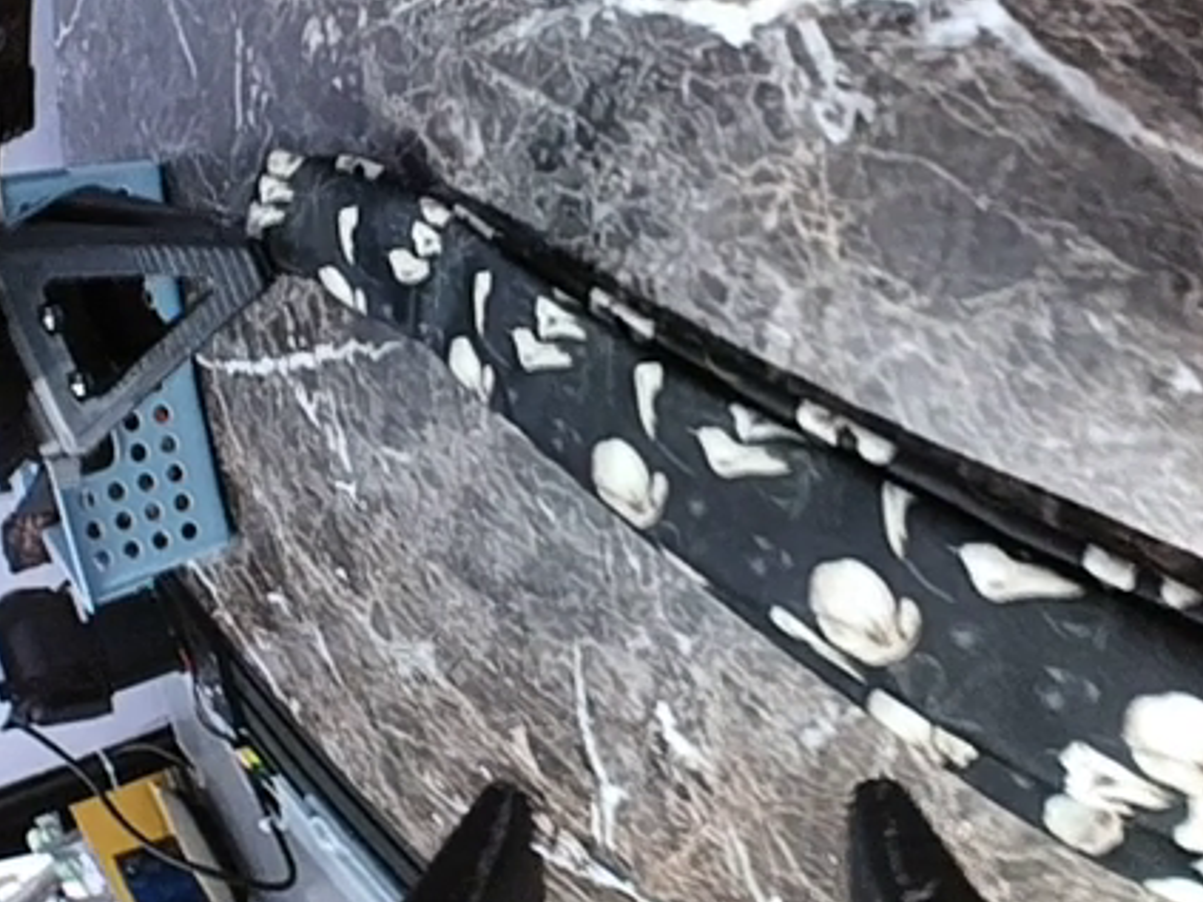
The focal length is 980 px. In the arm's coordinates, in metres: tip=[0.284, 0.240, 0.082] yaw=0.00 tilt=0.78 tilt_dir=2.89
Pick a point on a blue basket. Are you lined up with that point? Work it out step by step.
Blue basket: pixel (140, 516)
Going straight down, the gripper lands at: (976, 606)
Error right in the picture ≈ -0.386 m
Error up in the picture ≈ -0.114 m, after correcting for the viewing angle (in raw pixels, the point is above the landing spot)
Picture right, in the arm's axes = (cos(yaw), sin(yaw)) = (cos(0.00), sin(0.00)) = (1.000, 0.000)
Picture up, in the arm's axes = (-sin(yaw), cos(yaw)) = (0.000, 1.000)
Move = error right × picture right + error up × picture up = -0.386 × (1.000, 0.000) + (-0.114) × (0.000, 1.000) = (-0.386, -0.114) m
New position = tip + move = (0.284, 0.240) + (-0.386, -0.114) = (-0.102, 0.126) m
Length of the move = √((-0.386)² + (-0.114)²) = 0.402 m
Lined up (within 0.02 m)? 0.402 ≥ 0.02, so no
